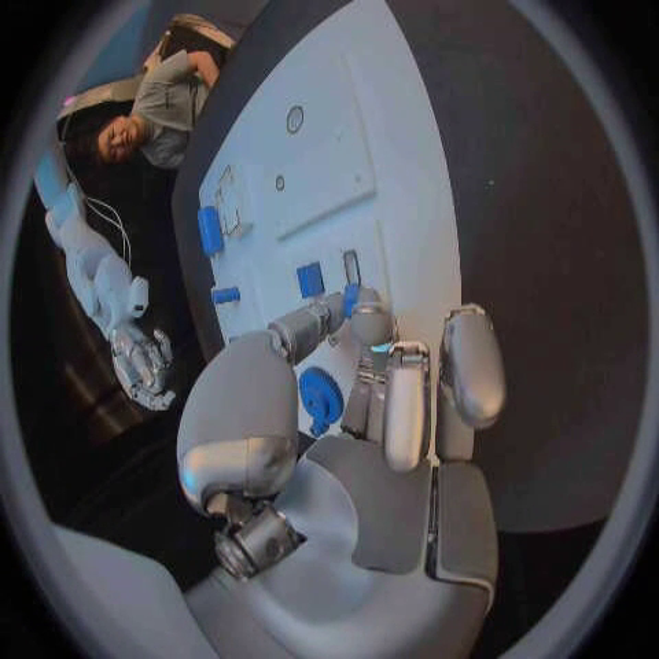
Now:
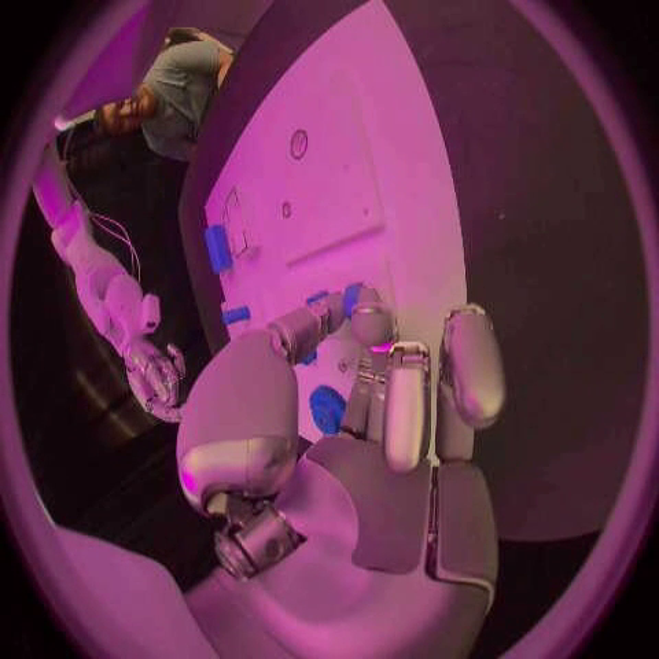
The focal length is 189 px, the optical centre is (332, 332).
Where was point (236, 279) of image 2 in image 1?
[227, 258]
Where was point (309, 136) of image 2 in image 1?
[305, 111]
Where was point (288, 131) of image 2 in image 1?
[285, 108]
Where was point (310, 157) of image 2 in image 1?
[306, 130]
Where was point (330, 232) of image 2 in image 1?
[322, 202]
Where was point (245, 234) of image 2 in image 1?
[237, 211]
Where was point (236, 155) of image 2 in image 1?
[232, 135]
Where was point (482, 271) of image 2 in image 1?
[477, 237]
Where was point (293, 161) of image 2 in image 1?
[288, 135]
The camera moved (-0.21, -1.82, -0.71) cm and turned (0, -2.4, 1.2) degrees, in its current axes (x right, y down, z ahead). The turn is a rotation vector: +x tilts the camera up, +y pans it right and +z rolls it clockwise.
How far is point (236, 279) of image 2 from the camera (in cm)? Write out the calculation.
In image 1: (227, 258)
Lens distortion: too large to triangulate
Estimated depth ≈ 25.1 cm
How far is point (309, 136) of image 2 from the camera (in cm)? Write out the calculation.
In image 1: (305, 111)
Lens distortion: too large to triangulate
Estimated depth ≈ 12.4 cm
